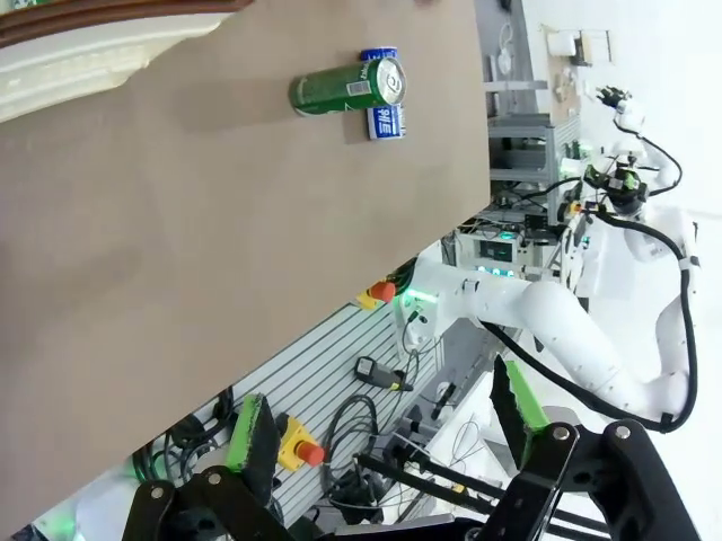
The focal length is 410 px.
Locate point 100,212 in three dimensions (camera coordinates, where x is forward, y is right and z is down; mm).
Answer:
(303, -227, -56)

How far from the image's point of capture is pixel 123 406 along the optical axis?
1.115 feet

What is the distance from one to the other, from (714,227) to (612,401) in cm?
358.1

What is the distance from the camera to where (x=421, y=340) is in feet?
3.36

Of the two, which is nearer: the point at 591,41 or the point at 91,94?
the point at 91,94

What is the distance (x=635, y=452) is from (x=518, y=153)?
2693 mm

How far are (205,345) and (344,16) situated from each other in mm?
460

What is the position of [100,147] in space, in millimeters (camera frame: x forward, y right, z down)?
(291, -226, -112)

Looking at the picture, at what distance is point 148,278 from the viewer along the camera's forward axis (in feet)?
1.15

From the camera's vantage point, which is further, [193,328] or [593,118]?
[593,118]

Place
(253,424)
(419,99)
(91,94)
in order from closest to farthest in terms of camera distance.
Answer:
(253,424), (91,94), (419,99)

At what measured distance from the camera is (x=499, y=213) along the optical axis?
102.35 inches

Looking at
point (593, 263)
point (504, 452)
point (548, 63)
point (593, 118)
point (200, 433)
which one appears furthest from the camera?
point (593, 118)

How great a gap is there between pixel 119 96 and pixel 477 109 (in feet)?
2.46

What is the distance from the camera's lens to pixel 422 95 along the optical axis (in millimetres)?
656

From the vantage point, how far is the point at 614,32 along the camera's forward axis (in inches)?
105.70

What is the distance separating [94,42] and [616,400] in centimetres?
86.9

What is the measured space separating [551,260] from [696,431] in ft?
5.93

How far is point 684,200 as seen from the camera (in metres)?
2.92

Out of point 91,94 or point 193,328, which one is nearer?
point 91,94

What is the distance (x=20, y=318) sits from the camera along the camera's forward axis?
25.4 centimetres

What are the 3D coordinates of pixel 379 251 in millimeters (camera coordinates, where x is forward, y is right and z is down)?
(628, 26, -39)

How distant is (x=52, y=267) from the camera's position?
0.901 feet
